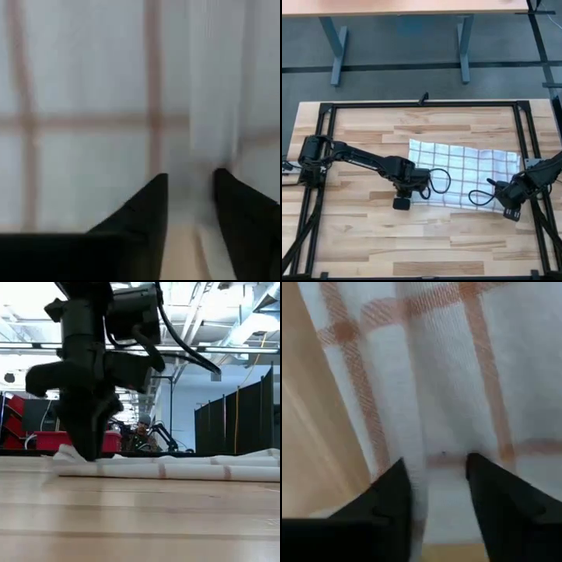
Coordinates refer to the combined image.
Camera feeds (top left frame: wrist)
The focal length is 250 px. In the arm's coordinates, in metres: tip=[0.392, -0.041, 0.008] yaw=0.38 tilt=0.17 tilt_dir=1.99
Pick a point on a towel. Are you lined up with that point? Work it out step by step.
Towel: at (192, 168)
Where the gripper would land: (193, 177)
Gap right in the image ≈ 0.000 m
Gap up in the image ≈ 0.004 m
Image right, in the arm's axes = (cos(yaw), sin(yaw)) = (cos(0.38), sin(0.38)) = (0.929, 0.371)
Image up, in the arm's axes = (-sin(yaw), cos(yaw)) = (-0.371, 0.929)
Move = gap right · image right + gap up · image up = 0.000 · (0.929, 0.371) + 0.004 · (-0.371, 0.929) = (-0.001, 0.004) m
New position = tip + move = (0.392, -0.041) + (-0.001, 0.004) = (0.391, -0.037) m
Length of the move = √((-0.001)² + 0.004²) = 0.004 m
Lined up (within 0.02 m)? 0.004 < 0.02, so yes
